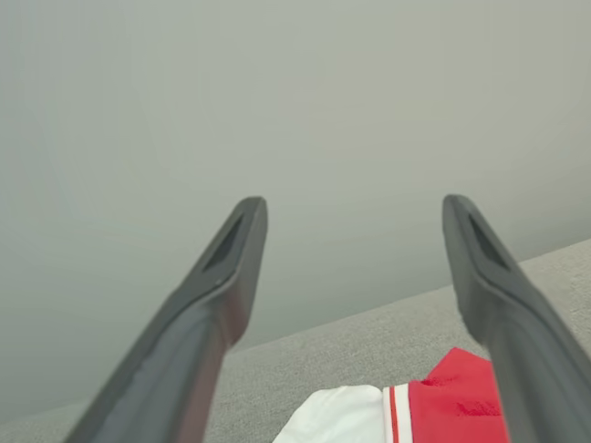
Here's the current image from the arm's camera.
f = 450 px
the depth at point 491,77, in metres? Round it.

Point 491,77 sits about 0.55 m away.

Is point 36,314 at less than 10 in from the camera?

no

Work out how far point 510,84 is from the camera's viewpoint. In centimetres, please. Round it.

Approximately 56 cm.

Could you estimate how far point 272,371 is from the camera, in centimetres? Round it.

Looks like 39 cm.

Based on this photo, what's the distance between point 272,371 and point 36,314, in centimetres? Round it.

37 cm or so.

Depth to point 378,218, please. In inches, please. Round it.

24 in, roughly.

